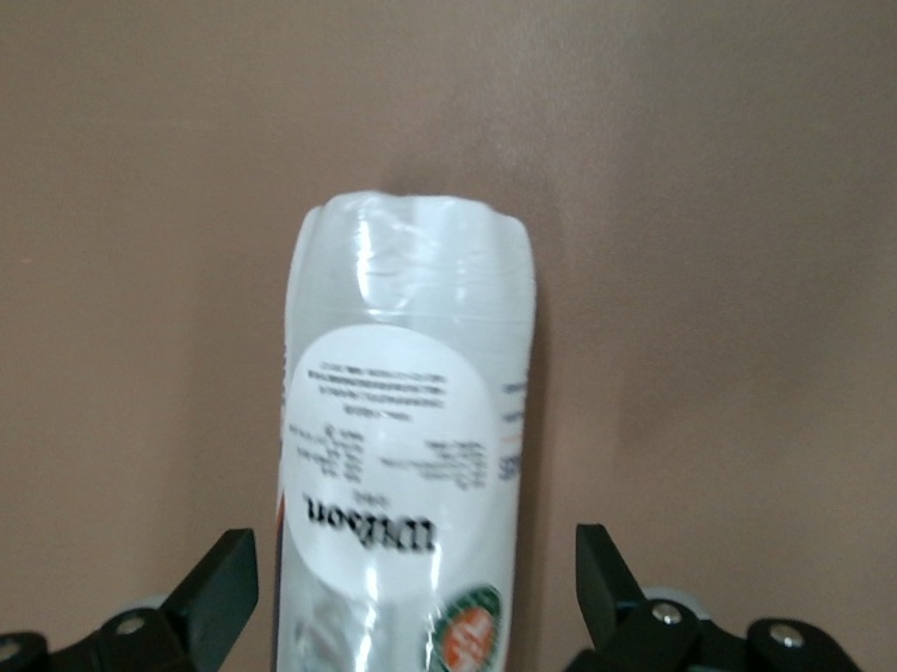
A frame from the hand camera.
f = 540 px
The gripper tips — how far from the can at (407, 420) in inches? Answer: 2 inches
